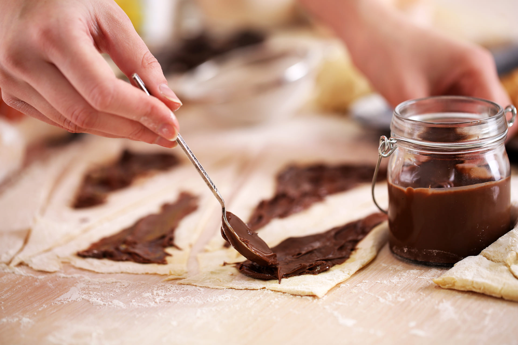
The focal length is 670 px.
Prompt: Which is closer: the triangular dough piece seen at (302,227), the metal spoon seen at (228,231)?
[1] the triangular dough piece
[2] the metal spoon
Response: [2]

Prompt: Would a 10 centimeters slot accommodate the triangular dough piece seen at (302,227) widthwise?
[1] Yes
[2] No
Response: [1]

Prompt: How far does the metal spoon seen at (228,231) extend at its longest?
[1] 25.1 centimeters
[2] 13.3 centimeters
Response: [2]

